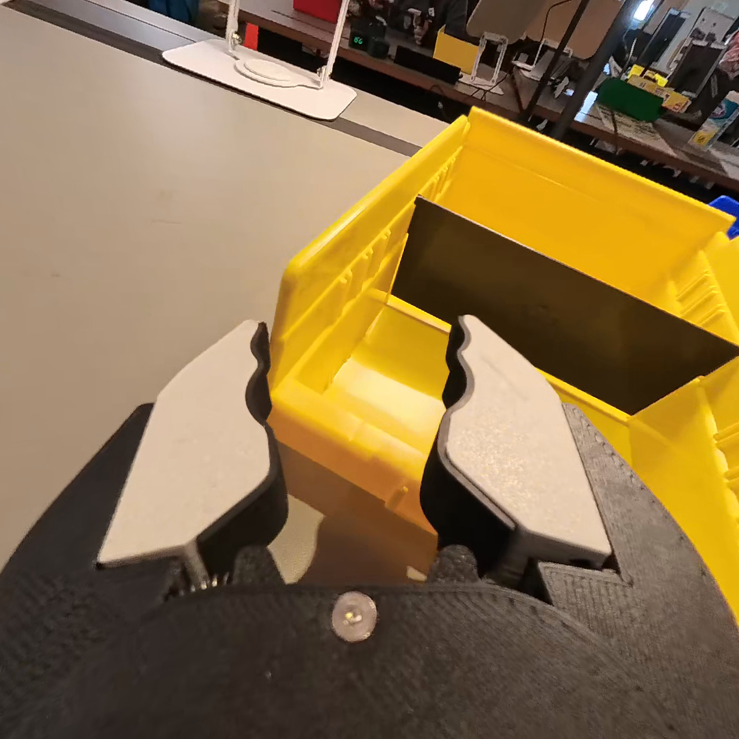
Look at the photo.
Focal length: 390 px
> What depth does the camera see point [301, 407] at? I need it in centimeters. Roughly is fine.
I'd say 15 cm.
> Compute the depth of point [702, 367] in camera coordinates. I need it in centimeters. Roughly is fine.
Roughly 23 cm.
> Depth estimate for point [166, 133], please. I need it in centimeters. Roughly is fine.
It's about 35 cm away.
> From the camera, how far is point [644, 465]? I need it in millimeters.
Roughly 233 mm from the viewpoint.
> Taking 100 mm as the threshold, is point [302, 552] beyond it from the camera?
Yes
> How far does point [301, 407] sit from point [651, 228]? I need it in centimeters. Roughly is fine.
I get 32 cm.
